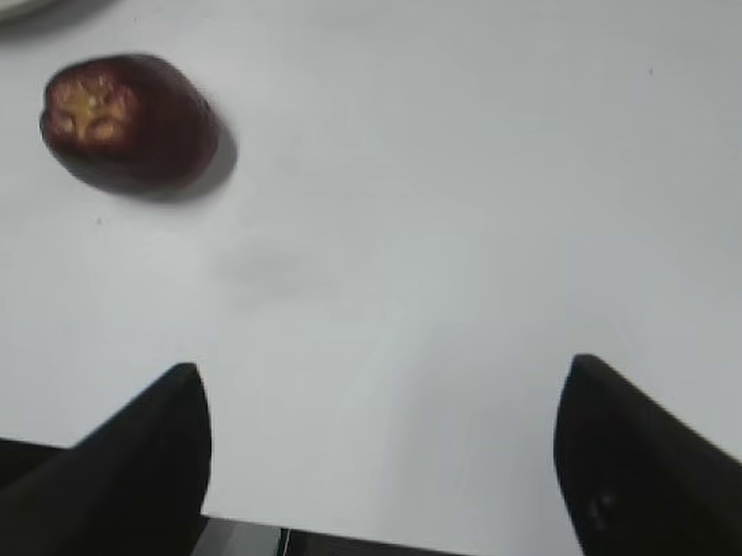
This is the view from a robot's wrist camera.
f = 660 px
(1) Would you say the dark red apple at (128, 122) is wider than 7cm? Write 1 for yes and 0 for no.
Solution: 0
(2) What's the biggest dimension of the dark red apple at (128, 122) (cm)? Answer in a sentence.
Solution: I'd say 8cm.
